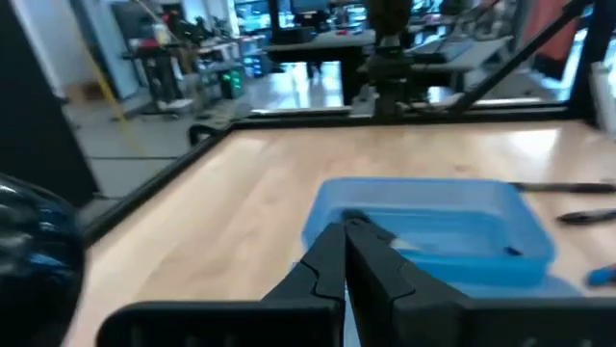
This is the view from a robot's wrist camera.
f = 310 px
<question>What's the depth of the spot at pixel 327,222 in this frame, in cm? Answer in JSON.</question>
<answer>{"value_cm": 36.8}</answer>
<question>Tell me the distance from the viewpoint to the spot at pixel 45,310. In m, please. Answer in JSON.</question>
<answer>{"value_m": 0.109}</answer>
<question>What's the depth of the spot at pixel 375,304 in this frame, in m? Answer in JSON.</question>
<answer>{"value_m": 0.070}</answer>
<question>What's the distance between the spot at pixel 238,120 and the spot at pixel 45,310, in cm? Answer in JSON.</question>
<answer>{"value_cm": 72.4}</answer>
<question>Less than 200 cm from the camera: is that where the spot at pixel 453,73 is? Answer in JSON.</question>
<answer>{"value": true}</answer>
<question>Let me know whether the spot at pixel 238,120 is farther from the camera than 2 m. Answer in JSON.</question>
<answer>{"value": false}</answer>
